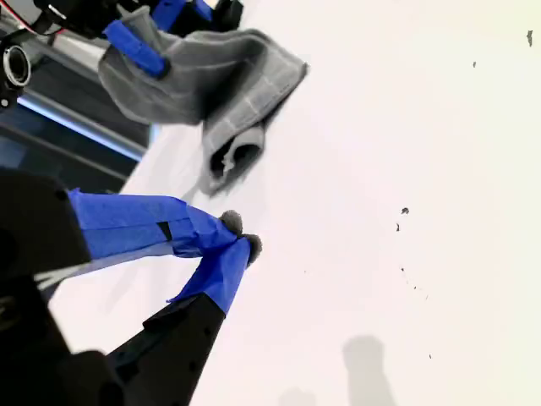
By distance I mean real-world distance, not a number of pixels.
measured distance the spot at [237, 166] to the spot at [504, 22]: 23.4 cm
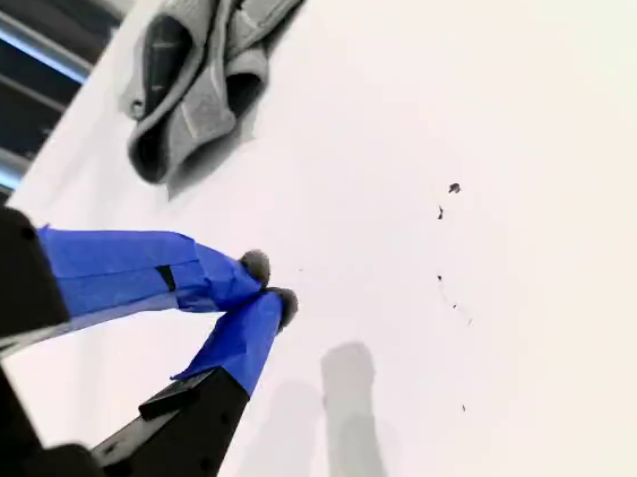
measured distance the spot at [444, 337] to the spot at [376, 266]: 3.7 cm
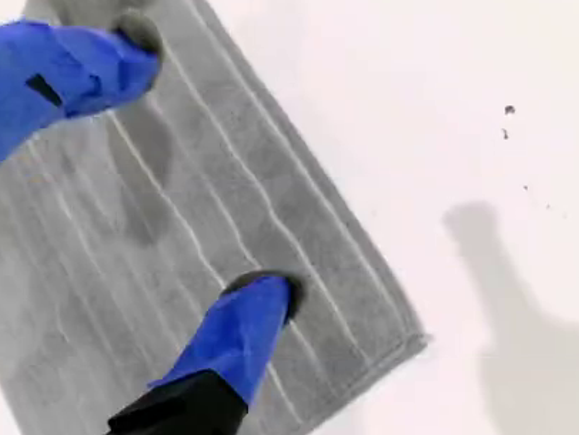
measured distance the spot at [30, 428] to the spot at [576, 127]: 37.3 cm
